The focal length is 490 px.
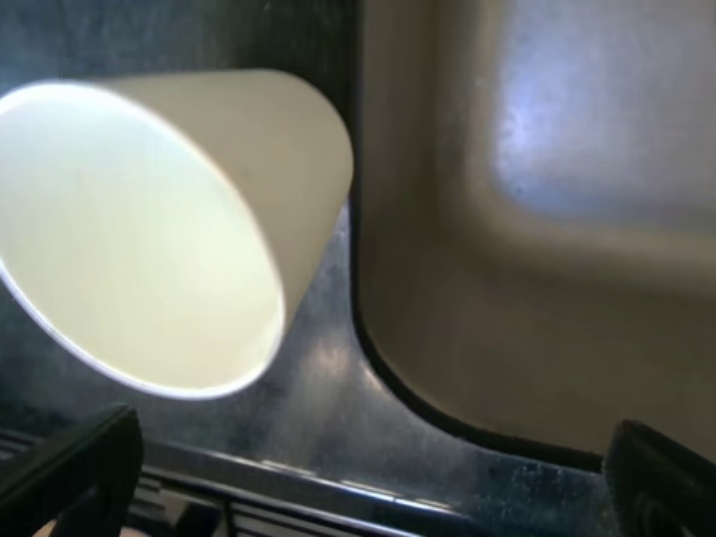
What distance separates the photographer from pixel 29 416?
32.0 cm

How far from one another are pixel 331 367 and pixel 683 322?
8.53 inches

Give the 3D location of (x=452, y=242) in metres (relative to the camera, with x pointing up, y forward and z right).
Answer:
(0.017, 0.327, 0.064)

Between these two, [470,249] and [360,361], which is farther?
[470,249]

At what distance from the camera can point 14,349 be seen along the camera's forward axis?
287 millimetres

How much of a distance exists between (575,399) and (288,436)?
0.15 meters

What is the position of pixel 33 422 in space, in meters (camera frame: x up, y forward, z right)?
(-0.100, 0.321, -0.209)

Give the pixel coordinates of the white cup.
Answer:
(158, 224)

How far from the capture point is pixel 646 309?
0.29 metres

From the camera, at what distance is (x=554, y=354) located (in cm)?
26.2

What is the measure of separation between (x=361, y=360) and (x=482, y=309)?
10.3cm

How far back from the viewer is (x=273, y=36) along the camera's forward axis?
0.16 m

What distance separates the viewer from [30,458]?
0.08 meters

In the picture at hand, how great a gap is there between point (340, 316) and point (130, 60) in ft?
0.40

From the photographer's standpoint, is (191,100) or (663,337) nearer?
(191,100)

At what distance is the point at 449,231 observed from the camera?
0.33m

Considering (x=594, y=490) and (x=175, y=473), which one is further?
(x=175, y=473)

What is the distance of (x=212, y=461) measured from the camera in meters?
0.29
